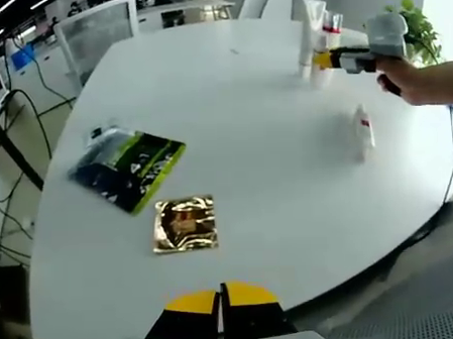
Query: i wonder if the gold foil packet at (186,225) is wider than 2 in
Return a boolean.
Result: True
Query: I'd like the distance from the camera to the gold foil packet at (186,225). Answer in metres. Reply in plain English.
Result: The range from the camera to the gold foil packet at (186,225) is 0.216 m.
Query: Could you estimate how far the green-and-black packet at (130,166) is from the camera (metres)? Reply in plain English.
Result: In this image, the depth of the green-and-black packet at (130,166) is roughly 0.265 m.
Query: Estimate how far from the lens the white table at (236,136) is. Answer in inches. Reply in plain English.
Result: The white table at (236,136) is at a depth of 11.5 in.
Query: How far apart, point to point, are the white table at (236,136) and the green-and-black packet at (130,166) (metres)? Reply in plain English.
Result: The distance separating the white table at (236,136) and the green-and-black packet at (130,166) is roughly 0.149 m.
